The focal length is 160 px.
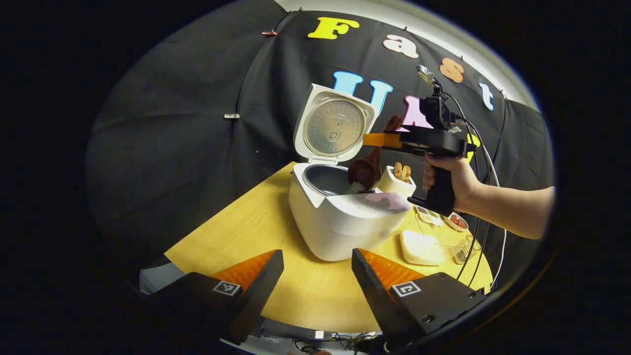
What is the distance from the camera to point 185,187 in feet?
1.877

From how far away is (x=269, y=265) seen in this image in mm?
110

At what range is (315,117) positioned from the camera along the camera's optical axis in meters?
0.392

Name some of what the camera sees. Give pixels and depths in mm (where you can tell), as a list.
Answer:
- open rice cooker (340, 216): 240 mm
- table (237, 227): 340 mm
- chopstick holder (396, 183): 543 mm
- wooden spoon (366, 169)

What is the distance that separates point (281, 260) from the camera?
13.7 cm

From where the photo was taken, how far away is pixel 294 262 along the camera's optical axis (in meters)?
0.298

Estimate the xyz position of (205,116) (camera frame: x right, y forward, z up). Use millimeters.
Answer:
(-527, 551, 348)

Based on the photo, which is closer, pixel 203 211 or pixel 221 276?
pixel 221 276

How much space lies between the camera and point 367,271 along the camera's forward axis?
0.097 metres

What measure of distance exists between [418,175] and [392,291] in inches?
36.13

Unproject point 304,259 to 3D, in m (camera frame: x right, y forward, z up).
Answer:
(-0.026, 0.314, -0.198)

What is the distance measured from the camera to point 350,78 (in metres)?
0.657

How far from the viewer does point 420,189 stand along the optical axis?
2.662 ft

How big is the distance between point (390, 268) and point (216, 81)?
90.9cm

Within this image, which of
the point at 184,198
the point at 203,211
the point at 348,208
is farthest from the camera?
the point at 203,211

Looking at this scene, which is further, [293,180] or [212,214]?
[212,214]

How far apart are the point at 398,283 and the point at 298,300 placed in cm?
23.8

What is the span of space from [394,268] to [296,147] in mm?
401
